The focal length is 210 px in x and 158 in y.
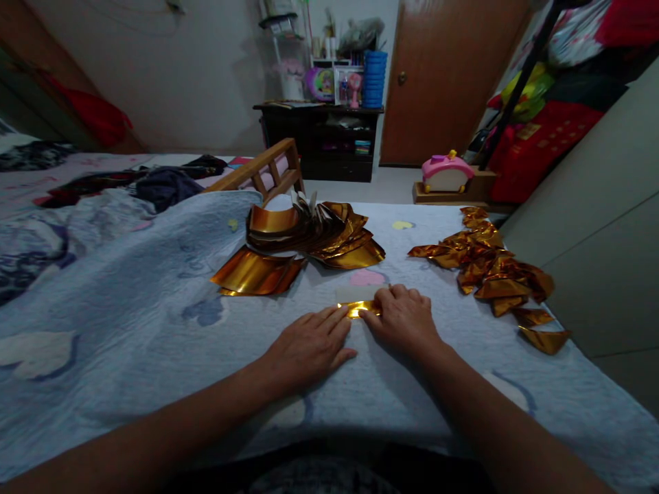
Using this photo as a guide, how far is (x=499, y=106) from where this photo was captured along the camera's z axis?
1.230 metres

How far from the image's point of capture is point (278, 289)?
0.398 meters

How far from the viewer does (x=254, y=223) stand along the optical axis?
0.459 metres

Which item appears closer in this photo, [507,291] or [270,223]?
[507,291]

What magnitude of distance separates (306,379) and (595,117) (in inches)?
51.29

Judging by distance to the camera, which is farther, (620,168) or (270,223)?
(620,168)

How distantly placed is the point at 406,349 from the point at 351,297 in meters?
0.141

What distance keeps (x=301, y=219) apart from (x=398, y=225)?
26.1cm

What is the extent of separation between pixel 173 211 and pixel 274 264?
282 millimetres

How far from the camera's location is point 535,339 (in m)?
0.288

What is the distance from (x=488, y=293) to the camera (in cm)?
34.0

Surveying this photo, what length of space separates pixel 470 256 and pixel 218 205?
61.3 centimetres

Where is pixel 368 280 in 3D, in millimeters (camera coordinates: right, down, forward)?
(79, 85, 412)

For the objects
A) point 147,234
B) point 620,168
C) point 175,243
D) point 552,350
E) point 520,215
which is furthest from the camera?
point 520,215

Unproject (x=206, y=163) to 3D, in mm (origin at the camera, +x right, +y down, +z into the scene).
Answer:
(-538, -498, 1014)

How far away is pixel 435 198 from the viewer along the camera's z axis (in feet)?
3.688

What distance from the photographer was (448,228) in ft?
1.703

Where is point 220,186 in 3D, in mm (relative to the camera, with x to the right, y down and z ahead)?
(-282, -213, 594)

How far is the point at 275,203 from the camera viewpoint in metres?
0.657

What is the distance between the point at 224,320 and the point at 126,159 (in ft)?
4.817

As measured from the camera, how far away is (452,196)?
42.21 inches

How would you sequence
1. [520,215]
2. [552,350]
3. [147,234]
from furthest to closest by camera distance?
[520,215] > [147,234] > [552,350]

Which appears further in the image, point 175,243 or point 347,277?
point 175,243
